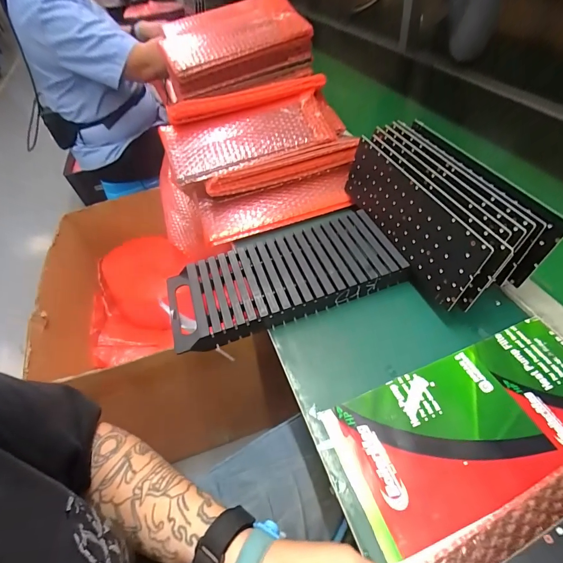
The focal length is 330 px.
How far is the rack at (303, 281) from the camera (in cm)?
48.1
